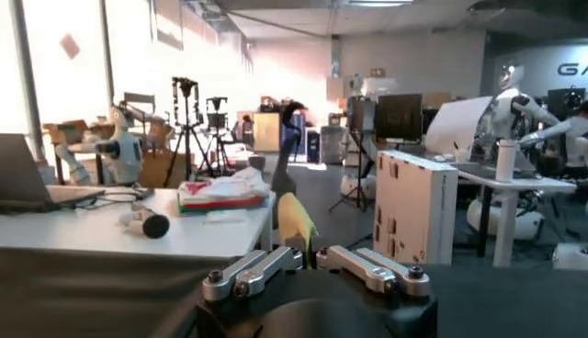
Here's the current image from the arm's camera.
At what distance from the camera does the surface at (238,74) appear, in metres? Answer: The depth is 7.680 metres.
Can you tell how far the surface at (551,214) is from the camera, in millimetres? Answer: Roughly 3160 millimetres.
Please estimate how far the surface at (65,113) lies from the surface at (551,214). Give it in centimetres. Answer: Roughly 567.4 centimetres.
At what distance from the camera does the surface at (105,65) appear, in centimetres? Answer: Close to 430.9 centimetres.
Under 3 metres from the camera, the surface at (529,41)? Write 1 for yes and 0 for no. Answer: 0
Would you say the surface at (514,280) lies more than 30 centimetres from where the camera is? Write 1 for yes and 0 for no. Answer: 1
